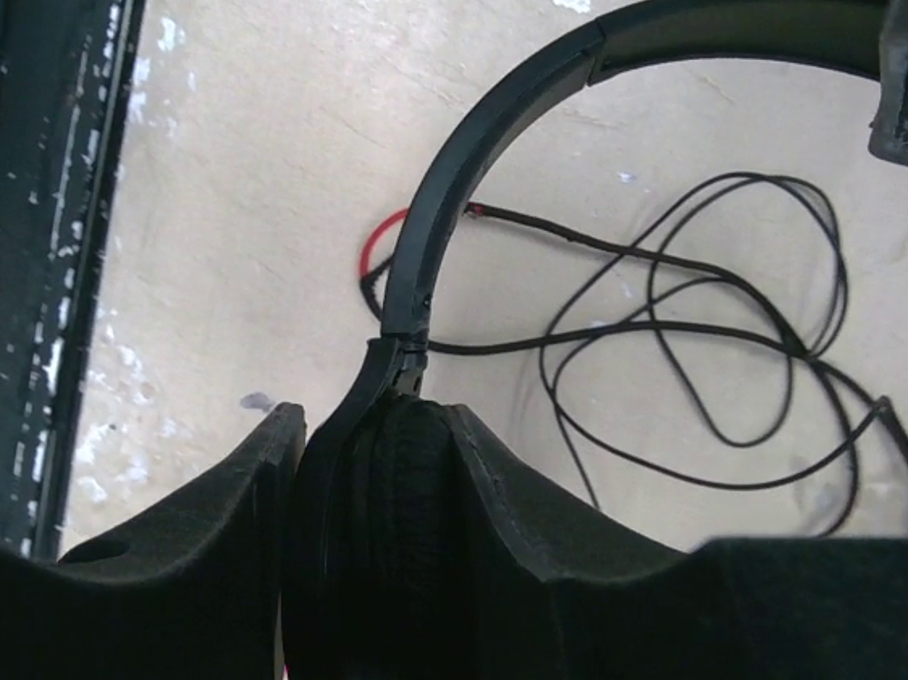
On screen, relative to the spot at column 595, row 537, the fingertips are higher.
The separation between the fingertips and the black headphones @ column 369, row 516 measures 3cm.
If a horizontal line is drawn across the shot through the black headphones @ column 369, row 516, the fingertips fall above it.
